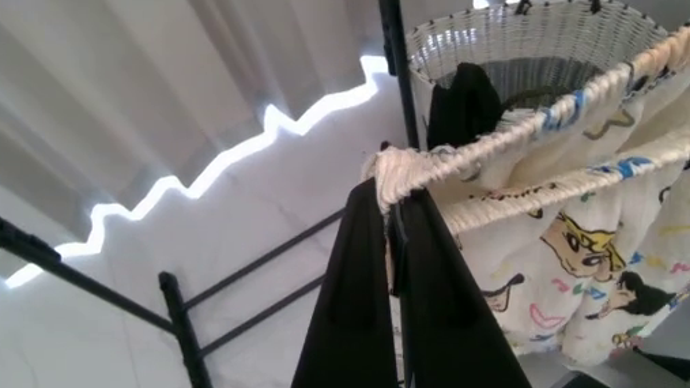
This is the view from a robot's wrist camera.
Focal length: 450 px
farther from viewpoint the spot at pixel (467, 14) vs the spot at pixel (332, 106): the spot at pixel (332, 106)
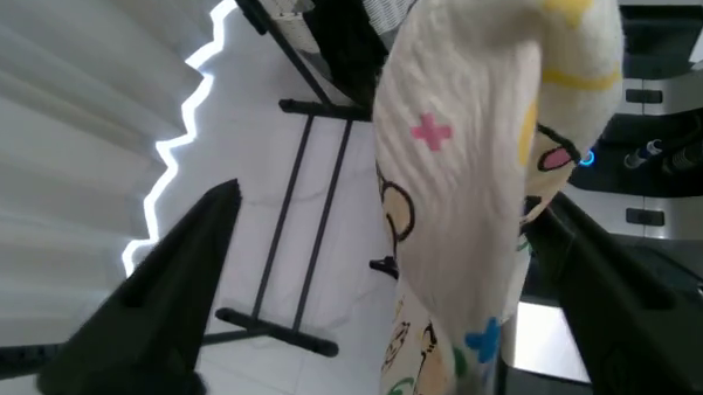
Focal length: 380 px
farther from viewpoint the spot at pixel (376, 345) vs the spot at pixel (309, 103): the spot at pixel (309, 103)
